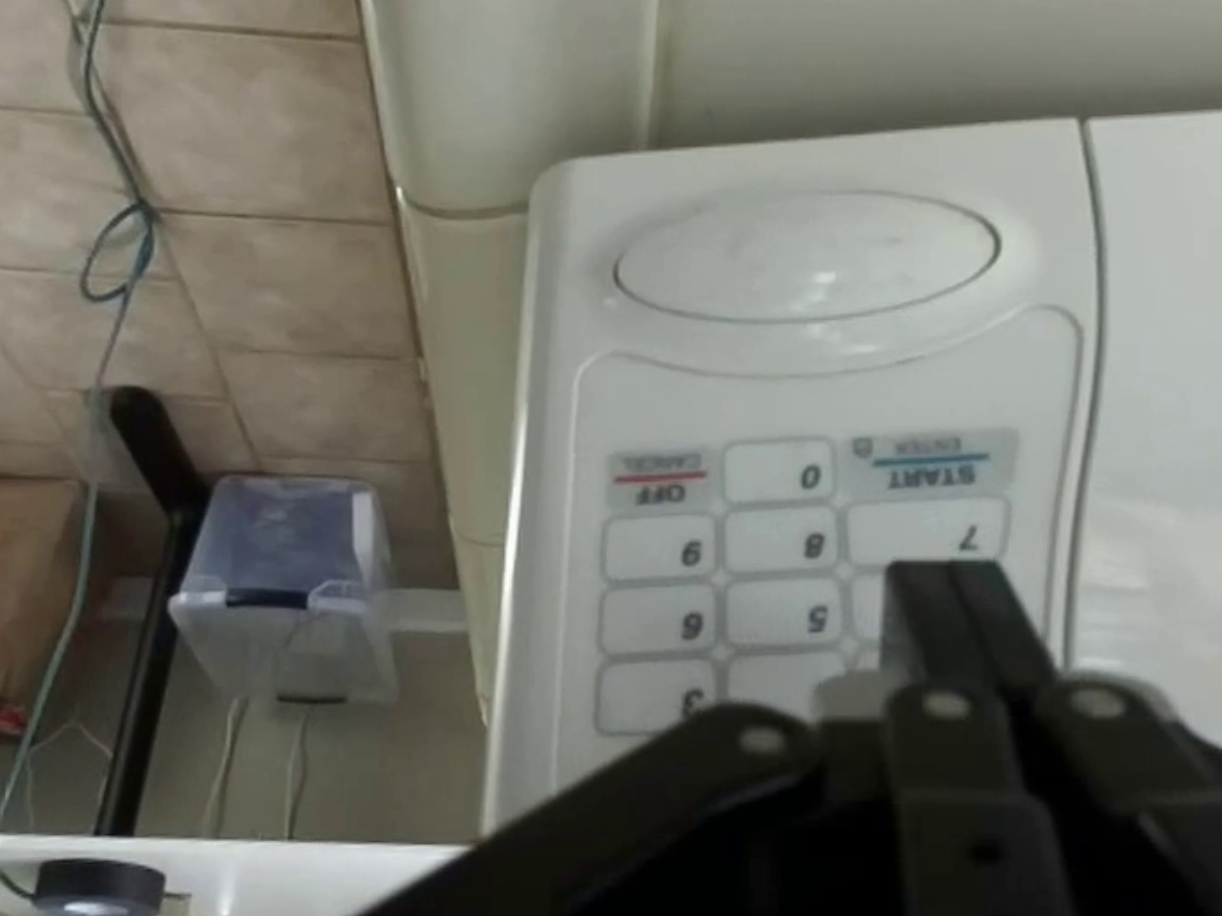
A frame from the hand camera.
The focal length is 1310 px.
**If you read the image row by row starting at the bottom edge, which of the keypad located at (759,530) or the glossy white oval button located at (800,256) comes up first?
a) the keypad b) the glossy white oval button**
a

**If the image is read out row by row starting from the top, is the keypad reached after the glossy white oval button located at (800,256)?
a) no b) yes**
b

